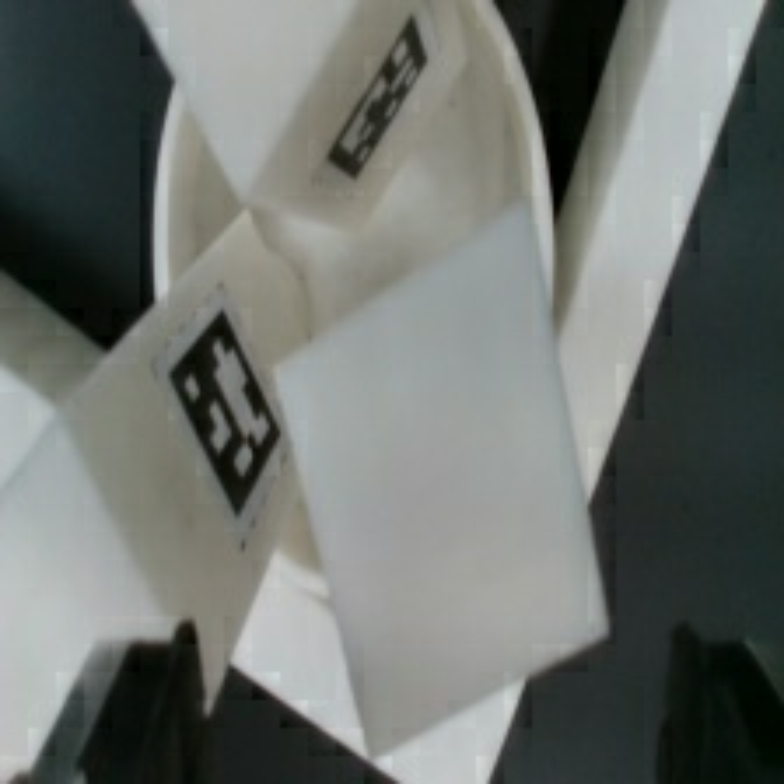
1. Could you tell me whether the white block at column 435, row 446 would fit into a gap 3 in wide? (yes/no)
Yes.
